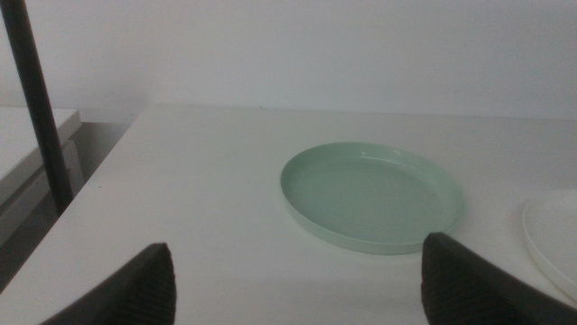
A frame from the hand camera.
### After turning this image 90 degrees to the right, is the white bowl @ (554,239) in the bottom or top half?
Bottom

### Turned upside down by a half turn, would the image show the white bowl @ (554,239) in its left half?
Yes

